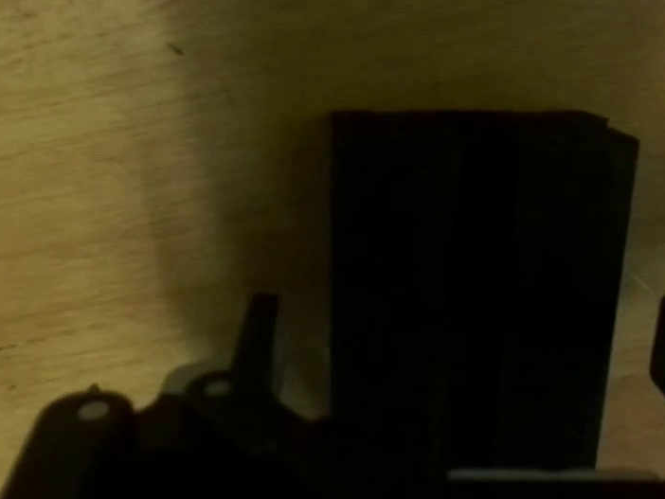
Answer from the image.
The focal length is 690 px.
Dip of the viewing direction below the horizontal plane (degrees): 71 degrees
